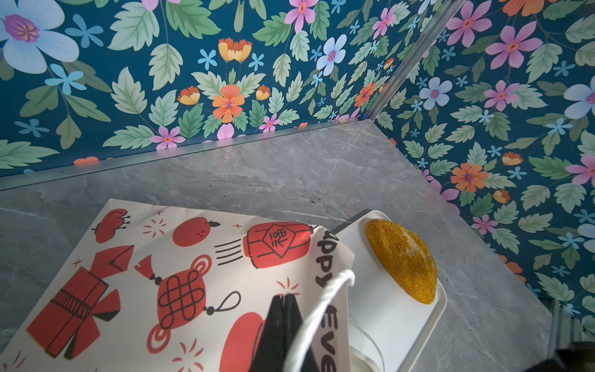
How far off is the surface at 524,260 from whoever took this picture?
about 0.592 metres

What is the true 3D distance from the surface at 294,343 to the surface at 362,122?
about 0.778 metres

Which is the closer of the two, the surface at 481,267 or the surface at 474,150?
the surface at 481,267

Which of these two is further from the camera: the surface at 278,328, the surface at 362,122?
the surface at 362,122

